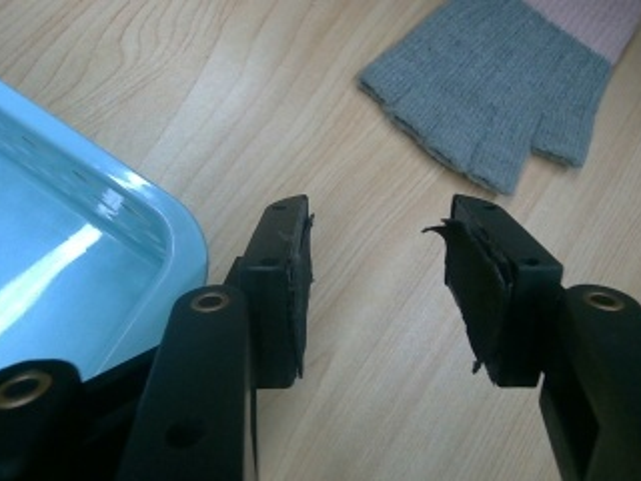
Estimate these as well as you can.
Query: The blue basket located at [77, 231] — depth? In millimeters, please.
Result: About 178 mm
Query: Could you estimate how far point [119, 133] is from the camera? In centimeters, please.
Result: About 19.1 cm
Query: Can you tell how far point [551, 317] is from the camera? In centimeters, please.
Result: About 7.6 cm
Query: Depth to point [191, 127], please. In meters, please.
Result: About 0.196 m
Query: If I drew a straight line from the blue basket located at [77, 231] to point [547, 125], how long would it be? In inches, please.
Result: About 9.0 in
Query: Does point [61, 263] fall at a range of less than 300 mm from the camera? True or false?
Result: True
